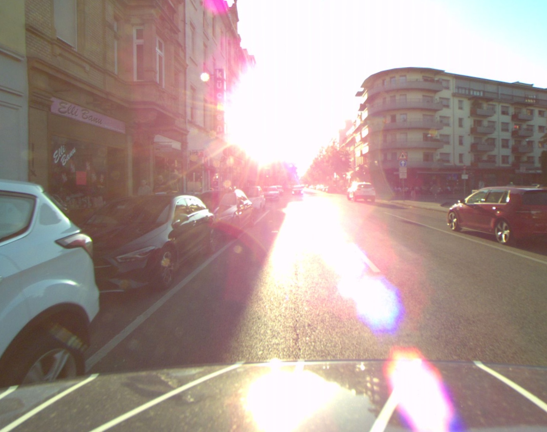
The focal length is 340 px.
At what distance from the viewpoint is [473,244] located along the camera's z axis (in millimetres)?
8709

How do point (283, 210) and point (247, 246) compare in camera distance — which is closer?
point (247, 246)

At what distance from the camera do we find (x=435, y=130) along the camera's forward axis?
159 ft

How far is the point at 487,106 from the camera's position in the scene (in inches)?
2046

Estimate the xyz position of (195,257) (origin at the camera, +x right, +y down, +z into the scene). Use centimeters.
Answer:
(-160, 86, 761)

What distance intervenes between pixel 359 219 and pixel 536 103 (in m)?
59.3

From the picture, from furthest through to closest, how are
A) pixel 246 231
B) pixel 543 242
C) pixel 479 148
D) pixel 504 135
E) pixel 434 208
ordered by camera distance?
1. pixel 504 135
2. pixel 479 148
3. pixel 434 208
4. pixel 246 231
5. pixel 543 242

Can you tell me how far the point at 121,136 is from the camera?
12727mm

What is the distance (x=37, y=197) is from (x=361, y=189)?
2391 centimetres

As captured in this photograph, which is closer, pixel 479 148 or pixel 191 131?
pixel 191 131

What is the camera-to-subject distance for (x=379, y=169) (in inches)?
2025

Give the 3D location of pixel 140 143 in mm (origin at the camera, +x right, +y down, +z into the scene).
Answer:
(-5303, -2958, 14250)

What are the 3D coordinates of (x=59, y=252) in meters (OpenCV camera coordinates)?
(-1.53, 0.25, 2.67)

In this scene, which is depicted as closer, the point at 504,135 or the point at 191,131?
the point at 191,131

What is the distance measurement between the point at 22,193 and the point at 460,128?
56374 millimetres

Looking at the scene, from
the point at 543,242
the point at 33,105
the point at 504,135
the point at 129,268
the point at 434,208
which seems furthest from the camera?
the point at 504,135

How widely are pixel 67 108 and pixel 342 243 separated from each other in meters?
8.56

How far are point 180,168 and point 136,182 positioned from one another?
4.63m

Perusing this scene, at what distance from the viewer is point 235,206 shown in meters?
11.2

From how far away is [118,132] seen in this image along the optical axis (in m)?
12.6

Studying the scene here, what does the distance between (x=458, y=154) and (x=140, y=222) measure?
54617 mm

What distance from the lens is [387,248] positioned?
8591mm

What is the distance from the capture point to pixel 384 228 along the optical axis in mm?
12262
